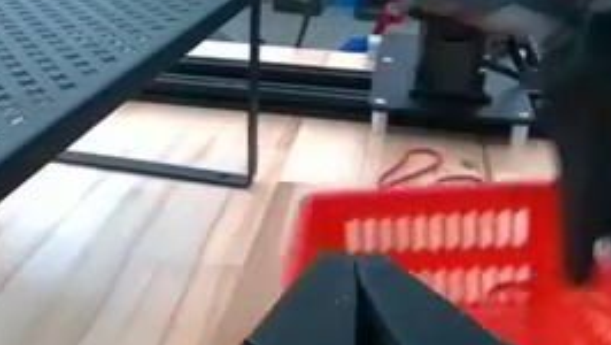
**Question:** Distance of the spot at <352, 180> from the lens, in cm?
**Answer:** The spot at <352, 180> is at a depth of 50.6 cm.

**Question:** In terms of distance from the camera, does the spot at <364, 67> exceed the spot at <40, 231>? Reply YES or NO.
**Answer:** YES.

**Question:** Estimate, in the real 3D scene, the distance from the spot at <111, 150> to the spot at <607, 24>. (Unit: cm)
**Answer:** distance from the spot at <111, 150> to the spot at <607, 24> is roughly 37.8 cm

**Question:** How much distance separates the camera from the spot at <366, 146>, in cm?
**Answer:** The spot at <366, 146> lies at roughly 55.8 cm from the camera.

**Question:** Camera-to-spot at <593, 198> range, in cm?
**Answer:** From the lens, the spot at <593, 198> is about 25.4 cm away.

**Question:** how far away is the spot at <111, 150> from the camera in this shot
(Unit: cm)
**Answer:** The spot at <111, 150> appears at a camera distance of 53.1 cm.

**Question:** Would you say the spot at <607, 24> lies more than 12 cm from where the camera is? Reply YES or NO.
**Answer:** YES.

